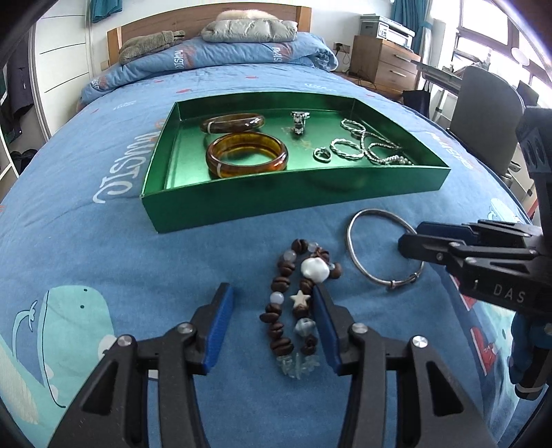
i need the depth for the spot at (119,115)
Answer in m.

Depth: 0.334 m.

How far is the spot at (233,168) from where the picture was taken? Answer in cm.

That's 15.8 cm.

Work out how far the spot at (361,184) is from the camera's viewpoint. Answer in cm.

Roughly 15.4 cm from the viewpoint.

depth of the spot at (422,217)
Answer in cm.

Around 16.2 cm.

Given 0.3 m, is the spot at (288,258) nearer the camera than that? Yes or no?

yes

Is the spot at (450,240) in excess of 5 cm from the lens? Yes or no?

yes

